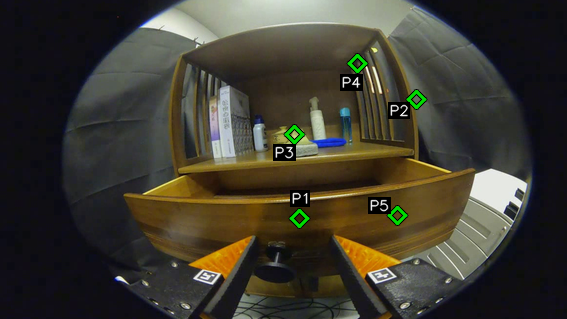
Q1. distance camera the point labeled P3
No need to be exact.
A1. Roughly 31 centimeters

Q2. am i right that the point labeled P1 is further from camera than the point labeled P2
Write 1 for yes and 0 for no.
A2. 0

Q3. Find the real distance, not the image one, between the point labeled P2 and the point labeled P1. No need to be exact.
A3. Roughly 122 centimeters

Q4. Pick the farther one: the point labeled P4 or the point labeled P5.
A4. The point labeled P4

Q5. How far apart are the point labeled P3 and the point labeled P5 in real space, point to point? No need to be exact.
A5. Roughly 24 centimeters

